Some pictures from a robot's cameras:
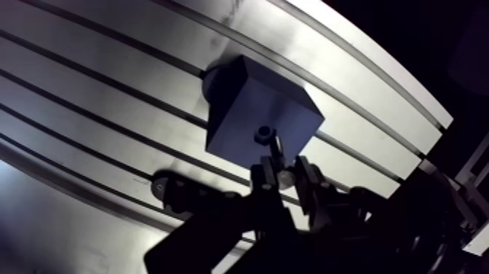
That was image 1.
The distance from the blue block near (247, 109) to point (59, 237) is 39.8 cm.
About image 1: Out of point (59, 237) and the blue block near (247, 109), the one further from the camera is point (59, 237).
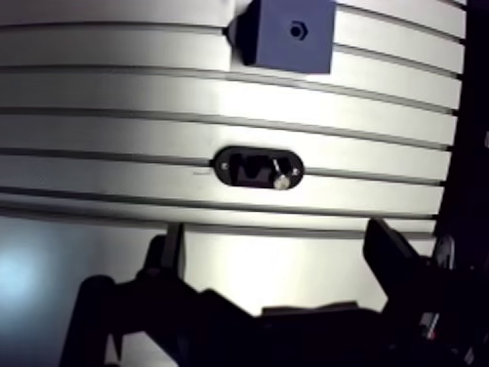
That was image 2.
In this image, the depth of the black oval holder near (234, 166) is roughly 41.5 cm.
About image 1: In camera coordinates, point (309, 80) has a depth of 28.6 cm.
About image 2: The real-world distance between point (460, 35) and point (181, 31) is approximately 36.9 cm.
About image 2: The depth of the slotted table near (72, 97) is 38.2 cm.
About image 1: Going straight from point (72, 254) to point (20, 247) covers 14.5 cm.
